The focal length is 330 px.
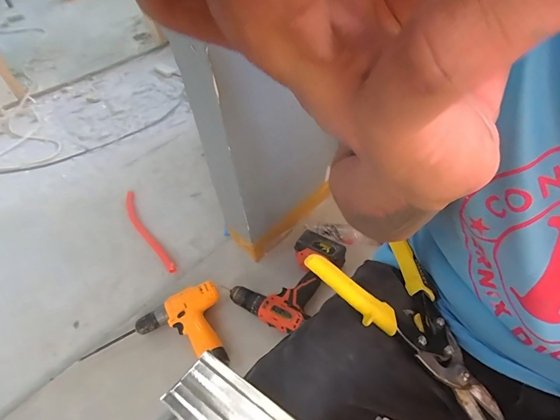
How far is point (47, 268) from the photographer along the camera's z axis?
2.887 ft

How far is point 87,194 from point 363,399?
1.083 metres

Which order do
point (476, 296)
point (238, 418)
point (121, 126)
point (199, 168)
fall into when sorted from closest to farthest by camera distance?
point (238, 418) < point (476, 296) < point (199, 168) < point (121, 126)

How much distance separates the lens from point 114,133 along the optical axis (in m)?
1.294

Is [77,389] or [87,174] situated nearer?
[77,389]

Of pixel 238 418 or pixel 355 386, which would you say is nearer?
pixel 238 418

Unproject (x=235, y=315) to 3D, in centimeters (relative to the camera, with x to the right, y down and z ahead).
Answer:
(-9.8, 23.6, 72.4)

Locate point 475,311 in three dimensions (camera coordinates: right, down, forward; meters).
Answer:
(0.199, 0.103, 0.330)

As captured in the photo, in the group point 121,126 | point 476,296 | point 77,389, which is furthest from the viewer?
point 121,126

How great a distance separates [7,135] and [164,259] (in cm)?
102.7

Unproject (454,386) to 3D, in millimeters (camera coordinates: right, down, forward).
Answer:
(175, 177, 326)

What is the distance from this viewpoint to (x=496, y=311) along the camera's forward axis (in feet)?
0.995

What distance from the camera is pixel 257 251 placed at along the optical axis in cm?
80.5

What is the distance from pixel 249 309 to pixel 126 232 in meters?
0.486

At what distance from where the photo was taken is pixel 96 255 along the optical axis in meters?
0.914

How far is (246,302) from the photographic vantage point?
715 millimetres

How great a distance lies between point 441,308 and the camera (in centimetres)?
37.6

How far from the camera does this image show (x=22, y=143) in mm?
1238

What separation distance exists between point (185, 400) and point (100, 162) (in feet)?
3.780

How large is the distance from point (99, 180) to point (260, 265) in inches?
26.69

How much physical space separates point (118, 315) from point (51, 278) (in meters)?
0.235

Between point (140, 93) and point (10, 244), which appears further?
point (140, 93)

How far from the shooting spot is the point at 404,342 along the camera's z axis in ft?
1.144
